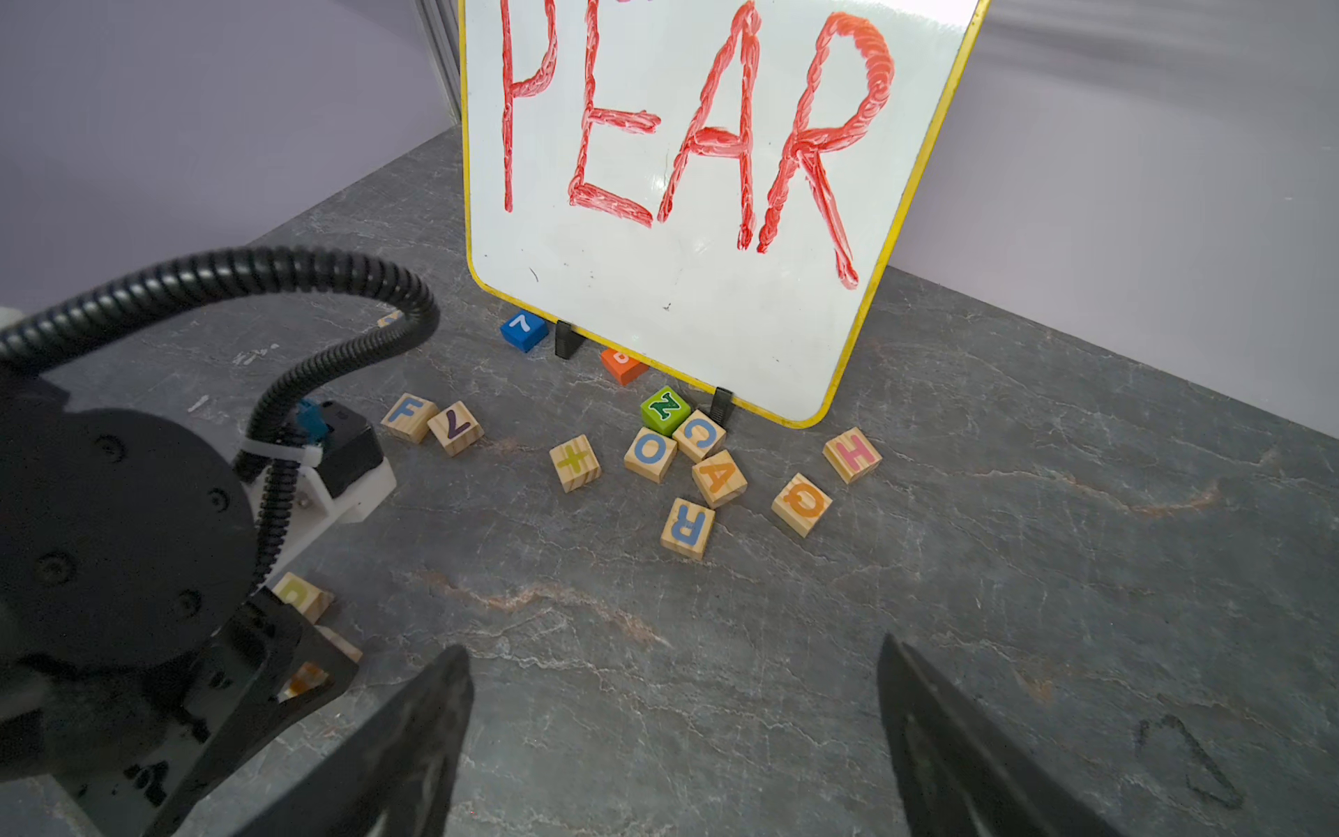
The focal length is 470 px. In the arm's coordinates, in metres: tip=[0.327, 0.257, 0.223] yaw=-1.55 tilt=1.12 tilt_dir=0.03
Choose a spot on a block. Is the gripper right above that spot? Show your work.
Block: at (720, 476)
Where the gripper would land: (679, 754)
Offset right in the picture: about 0.030 m
Offset up in the picture: about 0.155 m
Picture right, in the arm's axes = (cos(yaw), sin(yaw)) = (cos(-1.55), sin(-1.55)) = (0.021, -1.000)
Picture up, in the arm's axes = (-sin(yaw), cos(yaw)) = (1.000, 0.021)
Move = offset right * picture right + offset up * picture up = 0.030 * (0.021, -1.000) + 0.155 * (1.000, 0.021) = (0.156, -0.027) m
New position = tip + move = (0.327, 0.257) + (0.156, -0.027) = (0.483, 0.230) m
Distance to move = sqrt(0.156^2 + (-0.027)^2) = 0.158 m
Lined up (within 0.02 m)? 0.158 >= 0.02, so no
